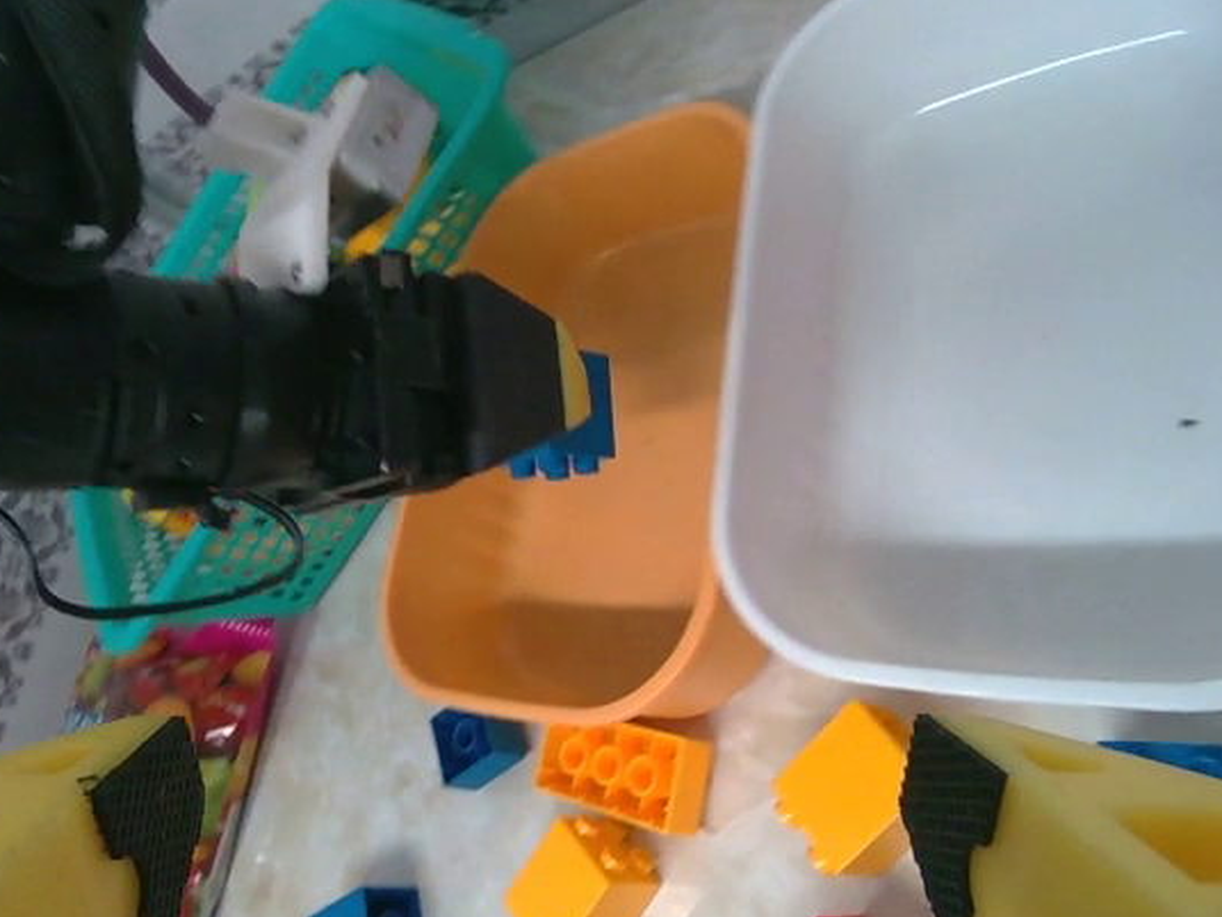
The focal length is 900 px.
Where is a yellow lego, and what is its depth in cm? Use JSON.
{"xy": [840, 783], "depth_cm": 25.9}
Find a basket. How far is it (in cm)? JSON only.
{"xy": [135, 562], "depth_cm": 50.6}
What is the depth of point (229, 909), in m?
0.47
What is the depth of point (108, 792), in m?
0.07
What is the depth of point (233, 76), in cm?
65.5
